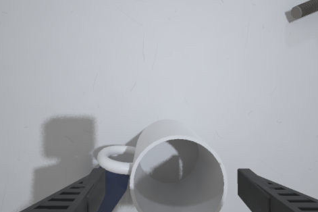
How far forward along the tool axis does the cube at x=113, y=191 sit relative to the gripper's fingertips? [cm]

Counting only the direction the gripper points, the cube at x=113, y=191 is ahead of the jaw tips by 7.9 cm.

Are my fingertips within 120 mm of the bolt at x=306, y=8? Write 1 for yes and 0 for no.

0

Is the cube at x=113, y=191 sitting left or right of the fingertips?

Relative to the end effector, the cube at x=113, y=191 falls on the left.

